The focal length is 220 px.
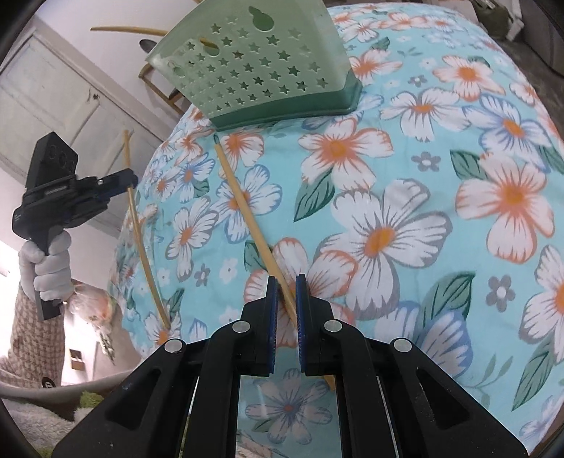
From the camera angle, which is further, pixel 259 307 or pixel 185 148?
pixel 185 148

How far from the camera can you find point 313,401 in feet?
0.28

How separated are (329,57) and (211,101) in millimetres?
135

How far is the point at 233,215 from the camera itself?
0.528 feet

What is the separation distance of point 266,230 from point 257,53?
13.4 centimetres

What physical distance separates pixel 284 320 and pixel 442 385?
0.08 metres

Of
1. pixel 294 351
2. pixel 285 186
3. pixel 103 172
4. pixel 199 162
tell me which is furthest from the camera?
pixel 103 172

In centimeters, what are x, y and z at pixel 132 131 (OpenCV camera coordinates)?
(-106.6, -68.7, 120.6)

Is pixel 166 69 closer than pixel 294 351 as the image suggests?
No

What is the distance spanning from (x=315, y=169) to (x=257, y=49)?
103 millimetres

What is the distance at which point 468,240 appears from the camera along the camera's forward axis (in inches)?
3.06

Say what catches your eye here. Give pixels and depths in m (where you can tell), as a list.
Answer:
- checked sleeve [34, 335]
- holder [255, 71]: 0.147 m

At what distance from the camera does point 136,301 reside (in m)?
0.20

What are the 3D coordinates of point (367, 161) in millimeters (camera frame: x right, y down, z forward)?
(52, -41, 124)

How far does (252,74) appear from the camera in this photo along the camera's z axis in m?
0.15

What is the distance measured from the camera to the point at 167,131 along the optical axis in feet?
4.42

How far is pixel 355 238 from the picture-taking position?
11.1 centimetres

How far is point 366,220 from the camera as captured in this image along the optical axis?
11.1 cm
